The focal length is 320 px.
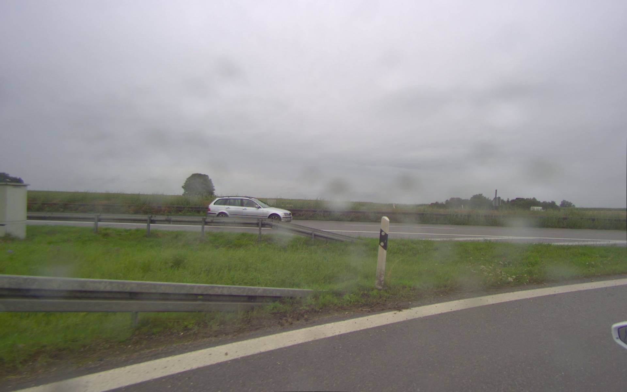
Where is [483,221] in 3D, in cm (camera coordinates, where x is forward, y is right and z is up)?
(2198, 1147, -155)

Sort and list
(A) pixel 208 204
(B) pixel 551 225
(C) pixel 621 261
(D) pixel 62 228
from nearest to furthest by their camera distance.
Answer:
1. (C) pixel 621 261
2. (D) pixel 62 228
3. (A) pixel 208 204
4. (B) pixel 551 225

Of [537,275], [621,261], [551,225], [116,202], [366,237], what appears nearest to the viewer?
[537,275]

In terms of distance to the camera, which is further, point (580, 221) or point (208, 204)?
point (580, 221)

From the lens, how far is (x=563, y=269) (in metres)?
6.41

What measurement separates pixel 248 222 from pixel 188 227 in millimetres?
2527

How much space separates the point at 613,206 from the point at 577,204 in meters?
1.89

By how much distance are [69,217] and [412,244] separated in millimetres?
12090

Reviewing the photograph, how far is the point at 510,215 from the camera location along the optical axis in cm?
2194

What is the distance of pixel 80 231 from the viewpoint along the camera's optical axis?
36.8 ft

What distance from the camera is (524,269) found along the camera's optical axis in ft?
20.9

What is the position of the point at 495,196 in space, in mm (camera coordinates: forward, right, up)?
(37104, 20743, 167)

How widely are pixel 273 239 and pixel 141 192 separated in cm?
2074

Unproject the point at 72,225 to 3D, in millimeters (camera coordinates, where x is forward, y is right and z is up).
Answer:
(11780, -8922, -958)

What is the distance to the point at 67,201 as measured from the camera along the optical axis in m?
25.5

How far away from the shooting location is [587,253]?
886 cm

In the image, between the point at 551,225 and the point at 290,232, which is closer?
the point at 290,232

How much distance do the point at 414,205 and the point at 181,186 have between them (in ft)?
185

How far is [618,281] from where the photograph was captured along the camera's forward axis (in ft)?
19.7

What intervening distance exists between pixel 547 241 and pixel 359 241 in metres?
6.02

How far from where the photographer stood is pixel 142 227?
11.9m

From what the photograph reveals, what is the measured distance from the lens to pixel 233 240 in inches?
412

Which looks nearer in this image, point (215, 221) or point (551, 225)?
point (215, 221)
